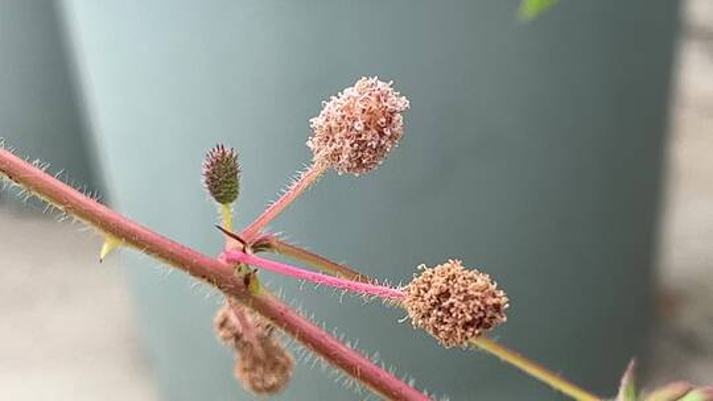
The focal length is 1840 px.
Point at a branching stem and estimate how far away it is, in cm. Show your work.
Pixel: (284, 201)
Edges: (243, 238), (321, 165)
Apparent size = √((321 − 243)² + (238 − 165)²) = 107 px
Real size ≈ 1.1 cm
Depth = focal length × real size / apparent size = 1840 × 1.1 / 107 = 18.9 cm
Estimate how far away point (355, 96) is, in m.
0.177
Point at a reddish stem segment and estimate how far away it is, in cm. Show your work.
Pixel: (314, 276)
Edges: (223, 253), (403, 297)
Apparent size = √((403 − 223)² + (297 − 253)²) = 185 px
Real size ≈ 1.7 cm
Depth = focal length × real size / apparent size = 1840 × 1.7 / 185 = 16.9 cm
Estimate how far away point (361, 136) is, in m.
0.177
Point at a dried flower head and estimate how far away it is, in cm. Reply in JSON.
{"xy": [454, 302], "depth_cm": 16.6}
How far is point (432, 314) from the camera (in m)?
0.166
